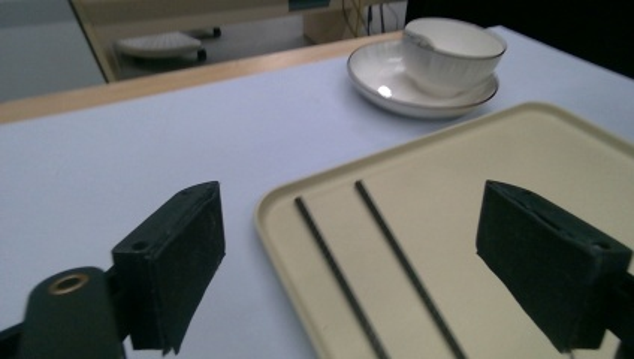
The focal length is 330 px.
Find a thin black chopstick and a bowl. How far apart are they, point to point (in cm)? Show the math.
Thin black chopstick: pixel (423, 295), depth ~ 21.6 cm
Bowl: pixel (438, 69), depth ~ 34.4 cm
Difference in the image plane ~ 20.3 cm
Depth difference = 34.4 - 21.6 = 12.8 cm
Total distance = sqrt(difference in the image plane**2 + depth difference**2) = sqrt(20.3**2 + 12.8**2) = 24.0 cm
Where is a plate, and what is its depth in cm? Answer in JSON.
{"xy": [382, 81], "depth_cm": 41.8}
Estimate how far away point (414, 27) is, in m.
0.398
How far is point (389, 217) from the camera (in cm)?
26.2
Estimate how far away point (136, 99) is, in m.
0.382
